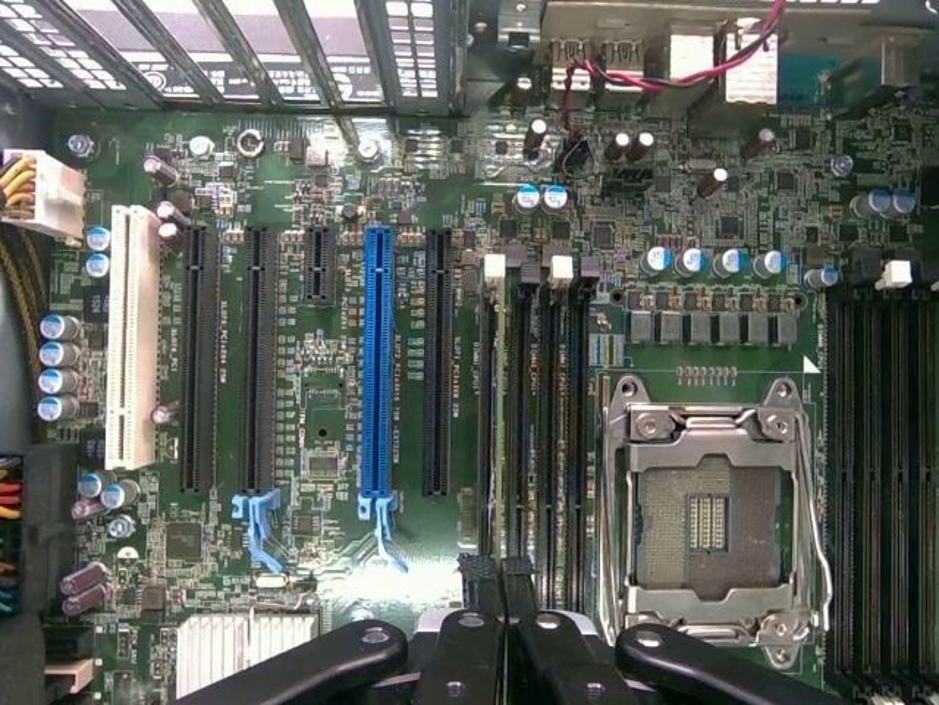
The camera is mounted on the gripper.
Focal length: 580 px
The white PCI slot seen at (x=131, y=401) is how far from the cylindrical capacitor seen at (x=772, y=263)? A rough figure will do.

about 222 millimetres

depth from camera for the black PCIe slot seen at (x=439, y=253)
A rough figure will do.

about 201 millimetres

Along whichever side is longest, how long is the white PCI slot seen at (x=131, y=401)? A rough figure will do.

about 86 millimetres

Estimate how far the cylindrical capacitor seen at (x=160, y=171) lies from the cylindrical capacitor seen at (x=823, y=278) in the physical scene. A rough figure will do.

about 232 millimetres

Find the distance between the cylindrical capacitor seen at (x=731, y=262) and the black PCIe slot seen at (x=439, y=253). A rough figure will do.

about 102 millimetres

